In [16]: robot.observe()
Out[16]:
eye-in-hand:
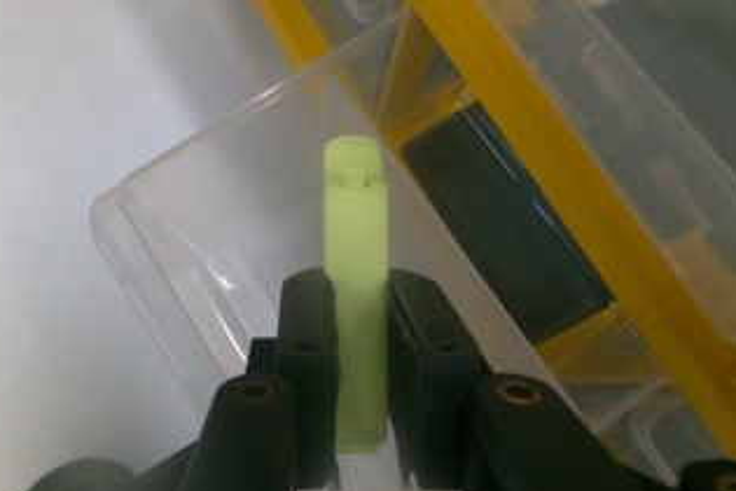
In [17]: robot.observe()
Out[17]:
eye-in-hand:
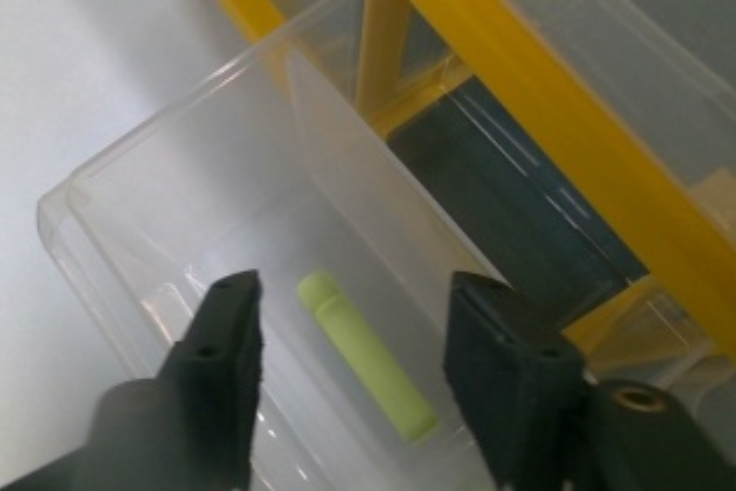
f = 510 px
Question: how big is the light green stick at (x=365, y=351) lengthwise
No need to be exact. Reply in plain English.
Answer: Probably 66 mm.

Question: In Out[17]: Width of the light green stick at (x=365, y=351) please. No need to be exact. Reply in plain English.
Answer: It's about 13 mm across.

